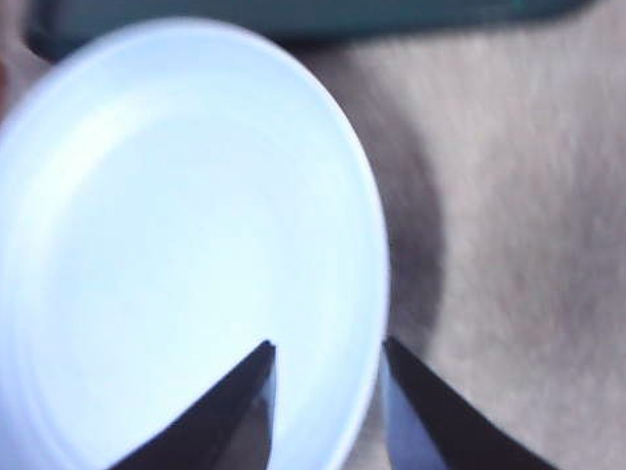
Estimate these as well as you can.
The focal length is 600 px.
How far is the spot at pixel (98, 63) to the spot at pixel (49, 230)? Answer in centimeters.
approx. 7.9 centimetres
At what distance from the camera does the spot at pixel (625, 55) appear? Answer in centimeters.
approx. 17.5 centimetres
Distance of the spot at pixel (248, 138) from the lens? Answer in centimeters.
approx. 23.2 centimetres
